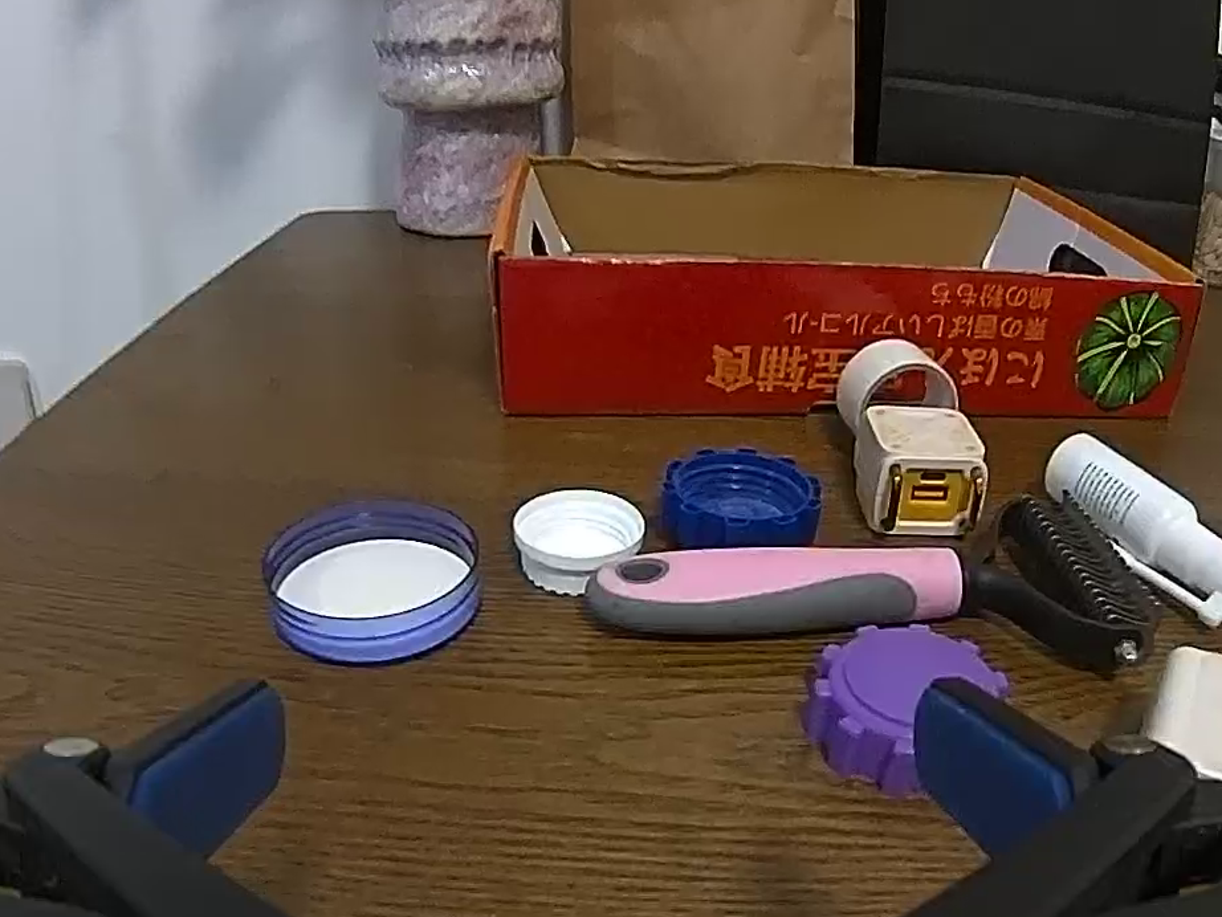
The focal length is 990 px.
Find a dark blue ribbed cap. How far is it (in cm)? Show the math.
Location: (741, 496)
Edge pixels: (660, 500), (822, 496)
Apparent size = sqrt((822 - 660)^2 + (500 - 496)^2) = 162 px
Real size ≈ 5.5 cm
Distance from the camera = focal length * real size / apparent size = 990 * 5.5 / 162 = 33.6 cm
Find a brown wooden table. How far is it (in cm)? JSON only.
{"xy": [395, 816], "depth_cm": 22.5}
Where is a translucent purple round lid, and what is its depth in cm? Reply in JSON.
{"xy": [370, 579], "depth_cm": 30.0}
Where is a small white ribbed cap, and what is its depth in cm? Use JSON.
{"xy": [574, 541], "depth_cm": 30.7}
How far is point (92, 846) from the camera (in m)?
0.072
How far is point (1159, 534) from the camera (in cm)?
30.5
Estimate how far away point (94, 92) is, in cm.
76.9
